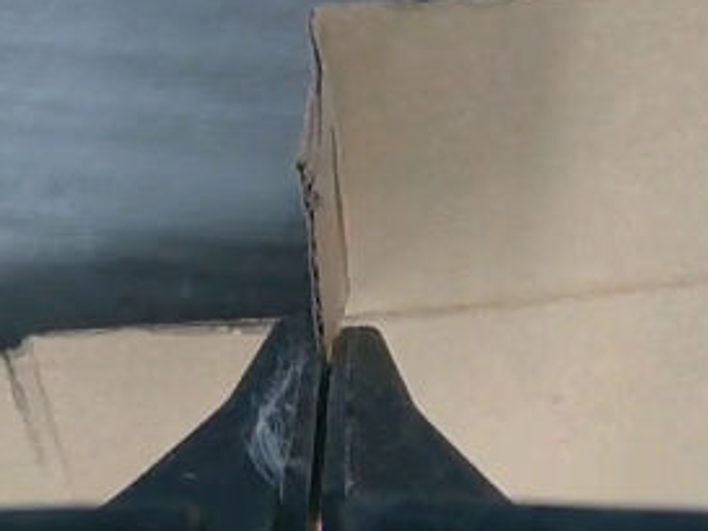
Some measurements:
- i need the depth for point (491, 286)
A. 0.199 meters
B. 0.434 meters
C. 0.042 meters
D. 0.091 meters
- A
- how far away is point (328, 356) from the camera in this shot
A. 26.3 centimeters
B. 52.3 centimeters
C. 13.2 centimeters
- C
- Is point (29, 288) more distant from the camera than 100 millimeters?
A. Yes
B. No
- A
